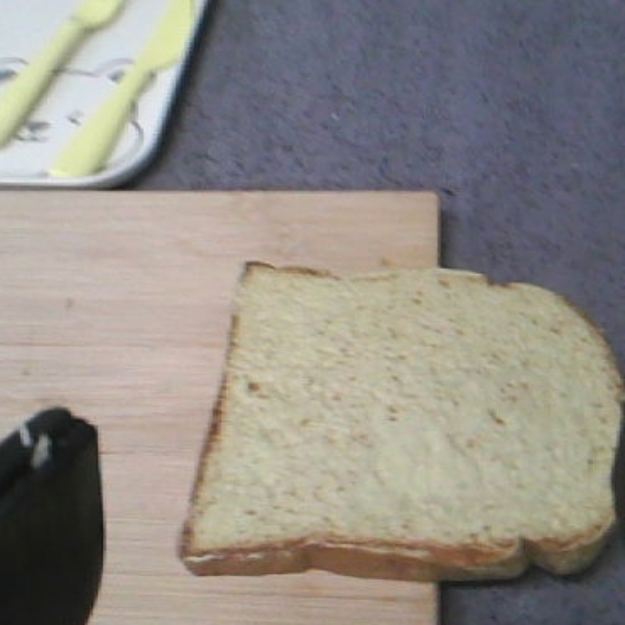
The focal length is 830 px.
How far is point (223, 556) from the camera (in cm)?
26.0
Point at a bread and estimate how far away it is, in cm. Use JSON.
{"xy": [414, 426], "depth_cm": 28.4}
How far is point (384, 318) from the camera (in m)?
0.314
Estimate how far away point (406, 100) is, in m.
0.441
